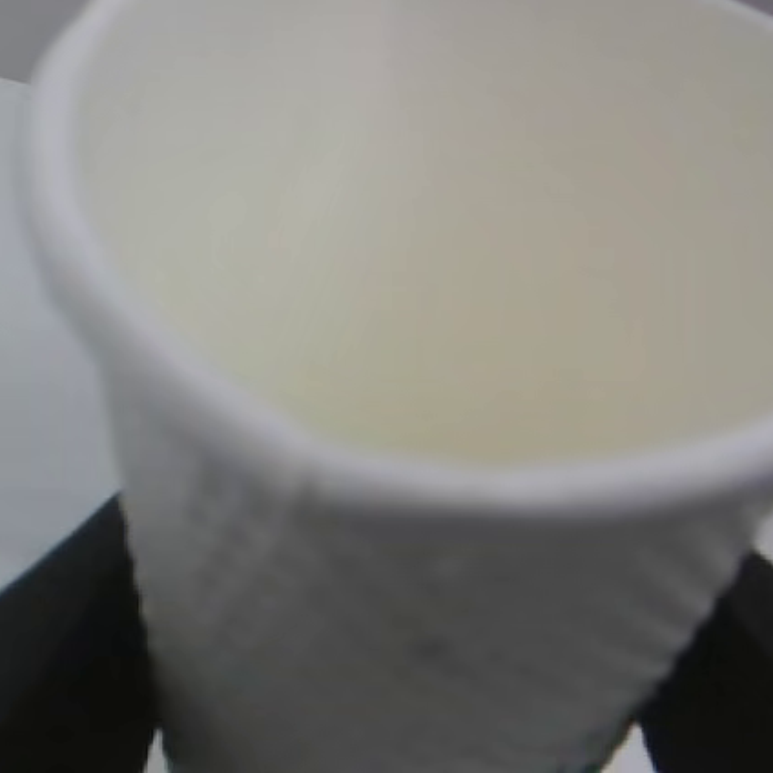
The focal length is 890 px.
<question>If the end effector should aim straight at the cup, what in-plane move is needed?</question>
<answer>0.3 inches to the right, then 1.5 inches up</answer>
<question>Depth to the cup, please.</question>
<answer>4.1 inches</answer>
